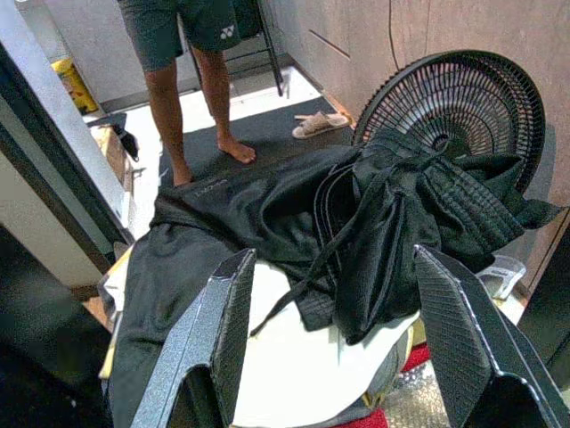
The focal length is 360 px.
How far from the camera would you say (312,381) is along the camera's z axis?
28.3 cm

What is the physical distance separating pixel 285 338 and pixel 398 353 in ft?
0.305

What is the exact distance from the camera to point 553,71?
0.629m

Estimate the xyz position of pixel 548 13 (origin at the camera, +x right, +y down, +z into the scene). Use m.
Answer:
(0.434, -0.338, 0.604)

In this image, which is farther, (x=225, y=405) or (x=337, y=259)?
(x=337, y=259)

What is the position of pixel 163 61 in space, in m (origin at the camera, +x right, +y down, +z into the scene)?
(-0.408, -0.508, 1.194)

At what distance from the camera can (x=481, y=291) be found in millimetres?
83

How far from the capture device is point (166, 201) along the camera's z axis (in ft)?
1.297

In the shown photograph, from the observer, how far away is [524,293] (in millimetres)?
872

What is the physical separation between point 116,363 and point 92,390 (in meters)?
0.096

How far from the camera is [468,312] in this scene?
0.078m

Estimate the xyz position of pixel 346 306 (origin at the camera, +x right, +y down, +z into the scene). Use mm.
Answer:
(40, 62, 251)

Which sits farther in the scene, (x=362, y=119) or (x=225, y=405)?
(x=362, y=119)

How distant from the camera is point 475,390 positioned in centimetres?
7.2

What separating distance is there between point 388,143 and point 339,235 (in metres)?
0.092

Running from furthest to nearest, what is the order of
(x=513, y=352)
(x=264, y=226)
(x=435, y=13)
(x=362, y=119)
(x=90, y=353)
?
(x=435, y=13)
(x=362, y=119)
(x=90, y=353)
(x=264, y=226)
(x=513, y=352)

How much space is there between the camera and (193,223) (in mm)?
366

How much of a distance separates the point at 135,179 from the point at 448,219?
147.1cm

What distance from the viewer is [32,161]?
88.2cm

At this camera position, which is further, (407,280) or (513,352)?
(407,280)

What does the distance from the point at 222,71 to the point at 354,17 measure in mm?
518

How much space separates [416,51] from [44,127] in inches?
39.13

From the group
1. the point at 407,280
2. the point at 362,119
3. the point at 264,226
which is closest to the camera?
the point at 407,280
